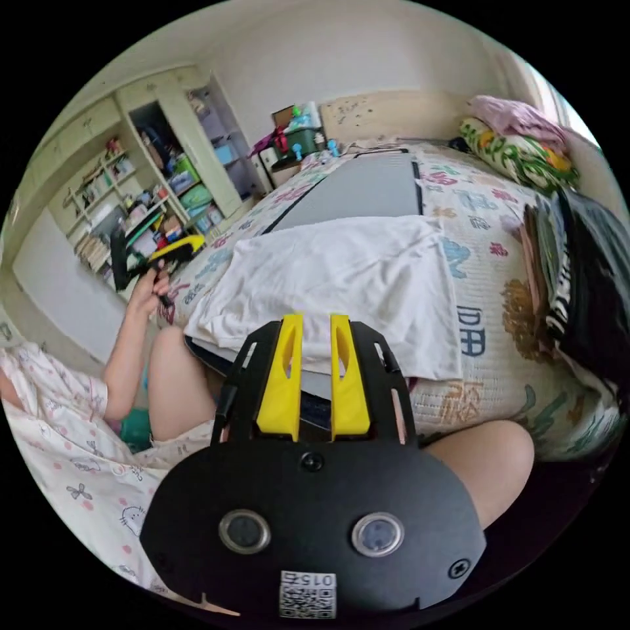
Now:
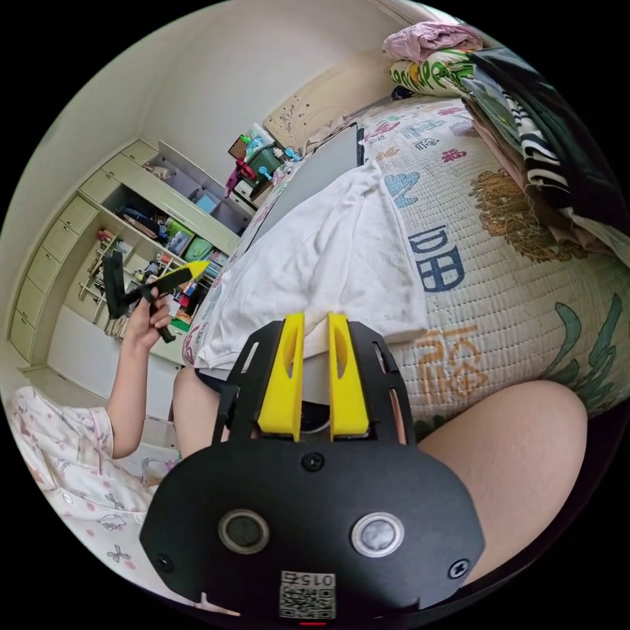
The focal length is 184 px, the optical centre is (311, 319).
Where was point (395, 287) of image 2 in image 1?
[443, 341]
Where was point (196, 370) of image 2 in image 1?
[187, 337]
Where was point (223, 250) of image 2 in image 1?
[220, 207]
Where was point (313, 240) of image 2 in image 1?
[380, 268]
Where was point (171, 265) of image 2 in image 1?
[164, 203]
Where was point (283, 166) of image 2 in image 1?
[318, 154]
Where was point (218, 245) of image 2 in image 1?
[217, 200]
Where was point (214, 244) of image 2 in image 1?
[214, 197]
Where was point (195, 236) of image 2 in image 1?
[199, 182]
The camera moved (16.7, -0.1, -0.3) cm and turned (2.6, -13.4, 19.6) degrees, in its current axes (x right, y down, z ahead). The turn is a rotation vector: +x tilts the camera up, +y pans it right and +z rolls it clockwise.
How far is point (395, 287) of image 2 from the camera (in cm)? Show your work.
In image 1: (443, 341)
Lens distortion: too large to triangulate
Depth ~ 19.6 cm
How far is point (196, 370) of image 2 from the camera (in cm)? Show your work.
In image 1: (187, 337)
Lens distortion: too large to triangulate
Depth ~ 49.8 cm
